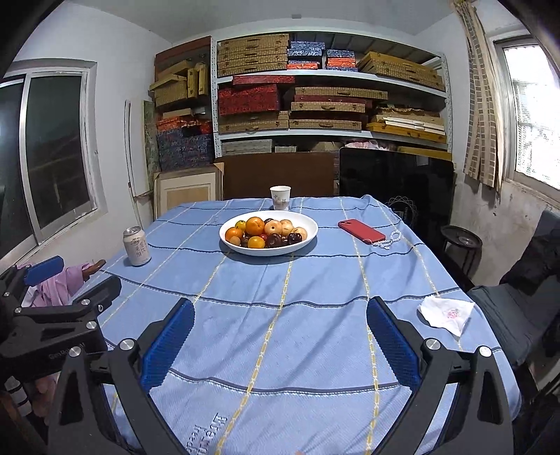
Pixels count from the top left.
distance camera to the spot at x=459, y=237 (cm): 115.0
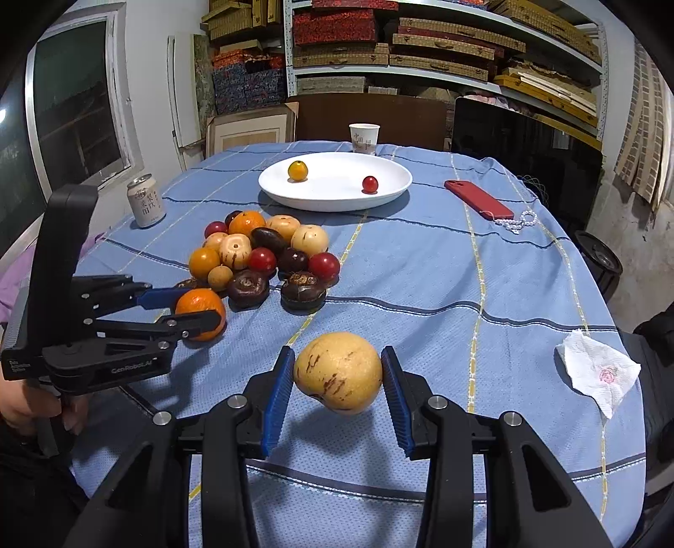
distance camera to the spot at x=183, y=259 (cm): 29.9
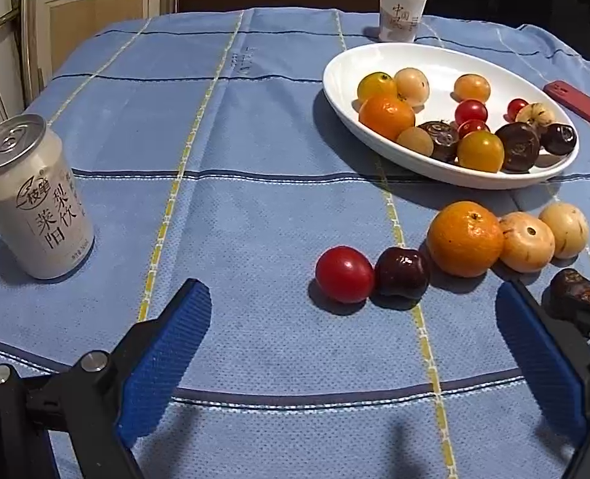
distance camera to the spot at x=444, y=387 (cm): 17.8
